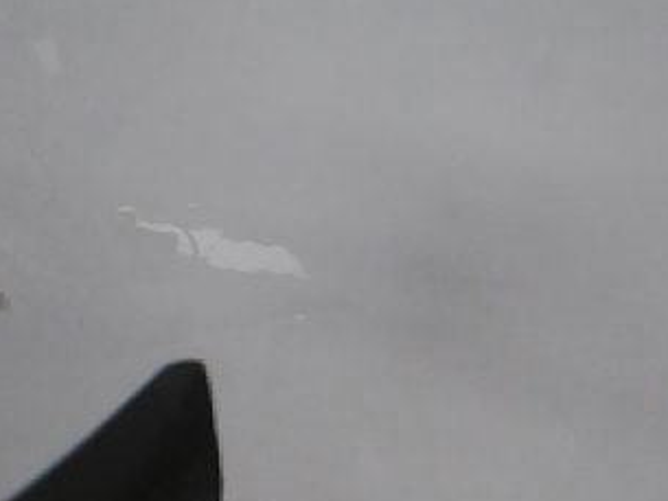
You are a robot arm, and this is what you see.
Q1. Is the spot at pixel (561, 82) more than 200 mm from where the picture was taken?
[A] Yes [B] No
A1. A

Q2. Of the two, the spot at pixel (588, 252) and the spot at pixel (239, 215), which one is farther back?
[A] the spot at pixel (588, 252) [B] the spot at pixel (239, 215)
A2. B

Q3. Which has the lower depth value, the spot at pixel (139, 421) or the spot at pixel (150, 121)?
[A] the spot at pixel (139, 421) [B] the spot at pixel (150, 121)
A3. A

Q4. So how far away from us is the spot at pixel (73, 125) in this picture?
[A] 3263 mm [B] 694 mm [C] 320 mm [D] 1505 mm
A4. C

